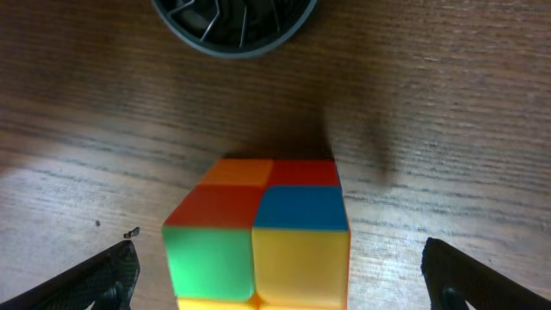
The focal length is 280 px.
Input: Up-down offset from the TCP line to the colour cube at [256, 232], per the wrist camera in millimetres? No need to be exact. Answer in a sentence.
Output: In tool coordinates, the vertical delta from the gripper's pointing axis to the colour cube at [256, 232] is 23 mm up.
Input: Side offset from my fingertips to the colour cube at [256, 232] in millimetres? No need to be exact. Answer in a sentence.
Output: Measured sideways from the fingers, the position of the colour cube at [256, 232] is 4 mm to the left.
